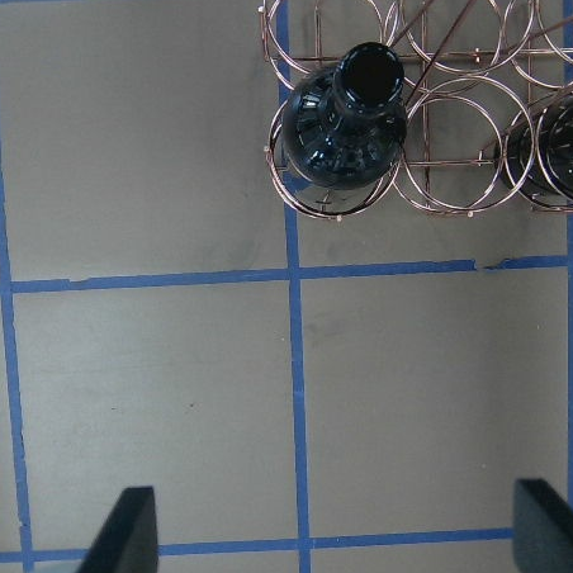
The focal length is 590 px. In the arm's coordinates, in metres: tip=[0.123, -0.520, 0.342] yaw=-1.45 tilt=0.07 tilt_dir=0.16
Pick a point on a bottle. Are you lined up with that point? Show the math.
Bottle: at (330, 128)
Going straight down, the gripper lands at: (303, 338)
Error right in the image ~ 0.012 m
Error up in the image ~ 0.134 m
Image right, in the arm's axes = (cos(yaw), sin(yaw)) = (cos(-1.45), sin(-1.45)) = (0.121, -0.993)
Image up, in the arm's axes = (-sin(yaw), cos(yaw)) = (0.993, 0.121)
Move = error right * image right + error up * image up = 0.012 * (0.121, -0.993) + 0.134 * (0.993, 0.121) = (0.135, 0.004) m
Goal = tip + move = (0.123, -0.520) + (0.135, 0.004) = (0.258, -0.516) m
Length of the move = sqrt(0.135**2 + 0.004**2) = 0.135 m
Lined up (within 0.02 m)? 0.135 >= 0.02, so no
